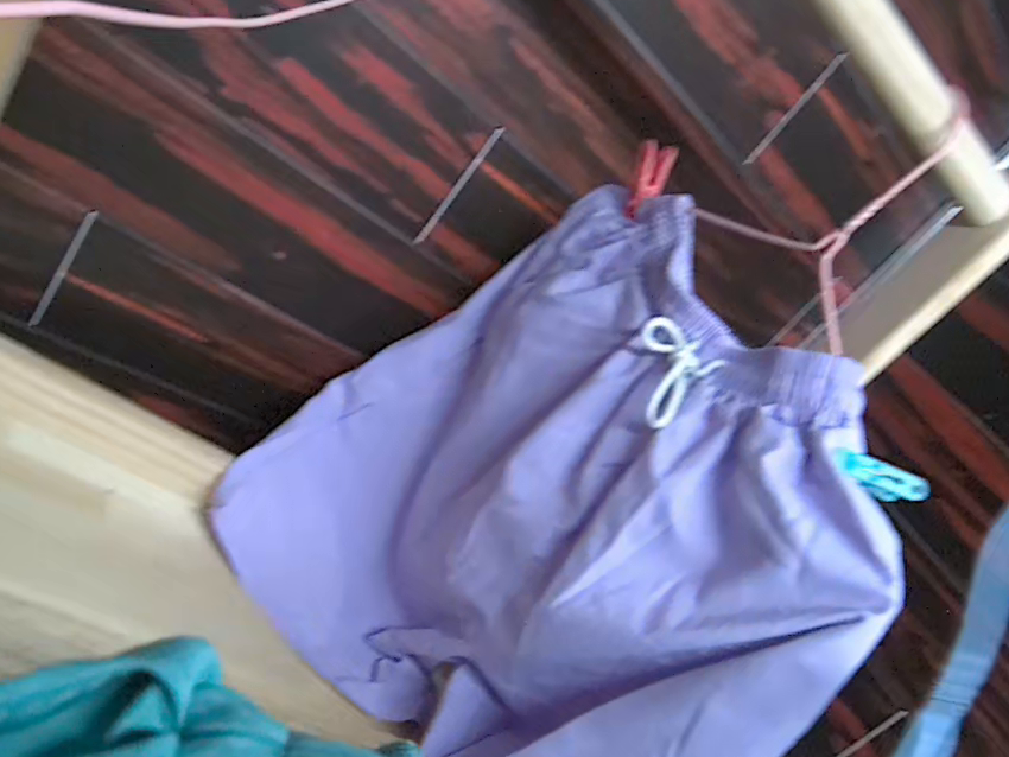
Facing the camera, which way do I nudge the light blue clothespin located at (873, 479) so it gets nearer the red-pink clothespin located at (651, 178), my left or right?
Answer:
right
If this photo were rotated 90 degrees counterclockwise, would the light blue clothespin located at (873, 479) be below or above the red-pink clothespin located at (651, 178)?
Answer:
above
